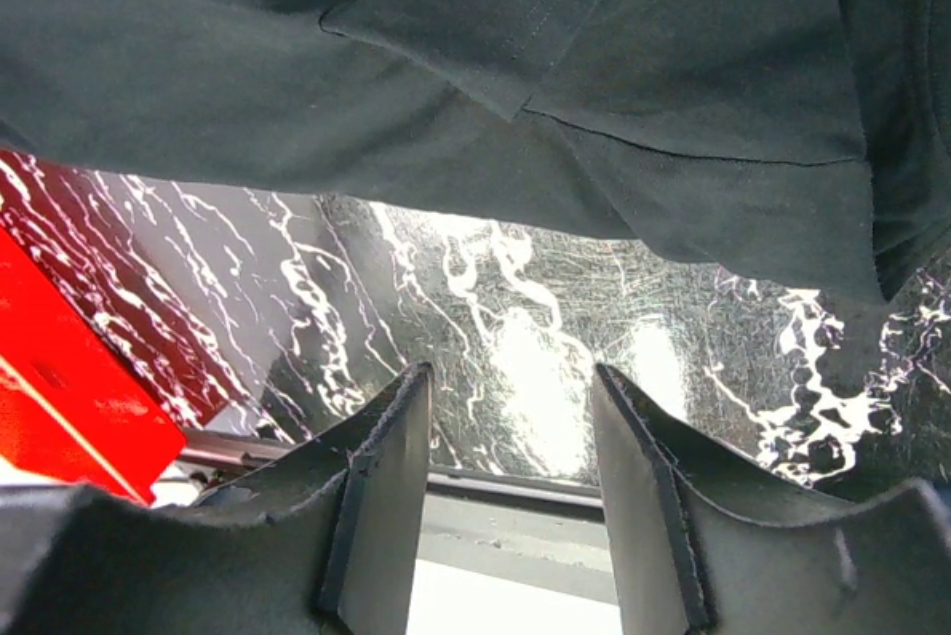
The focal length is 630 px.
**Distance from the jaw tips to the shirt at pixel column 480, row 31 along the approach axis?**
I'd say 0.142 m.

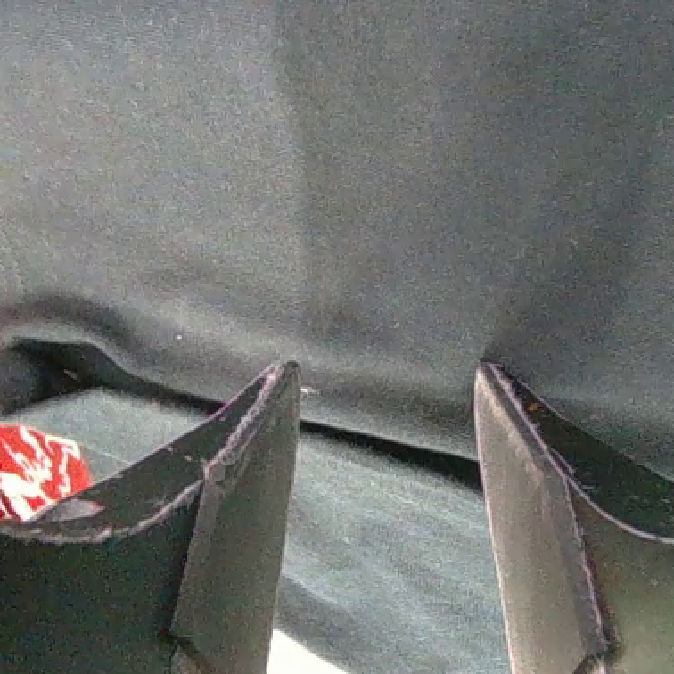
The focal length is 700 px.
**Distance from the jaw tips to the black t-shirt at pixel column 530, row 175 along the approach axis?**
I'd say 0.007 m.

